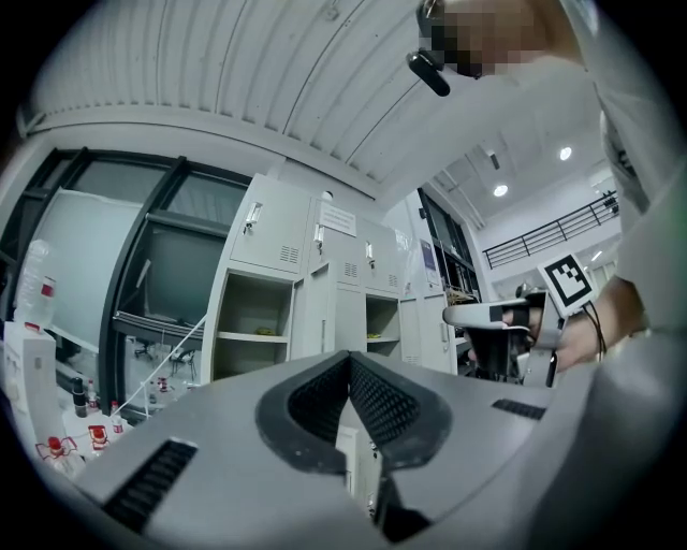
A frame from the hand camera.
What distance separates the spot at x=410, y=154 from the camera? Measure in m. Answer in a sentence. The depth is 1.40 m.
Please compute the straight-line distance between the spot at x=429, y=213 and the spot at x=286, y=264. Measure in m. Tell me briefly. 3.98 m
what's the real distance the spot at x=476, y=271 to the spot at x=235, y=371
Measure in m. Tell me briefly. Approximately 6.40 m.
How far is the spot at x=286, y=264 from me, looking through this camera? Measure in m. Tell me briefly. Around 0.59 m.
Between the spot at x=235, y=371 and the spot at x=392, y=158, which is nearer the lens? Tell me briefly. The spot at x=235, y=371, it seems.
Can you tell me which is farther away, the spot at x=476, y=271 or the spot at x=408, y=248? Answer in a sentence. I'd go with the spot at x=476, y=271.
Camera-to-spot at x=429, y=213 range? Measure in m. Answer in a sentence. It's roughly 3.55 m from the lens.
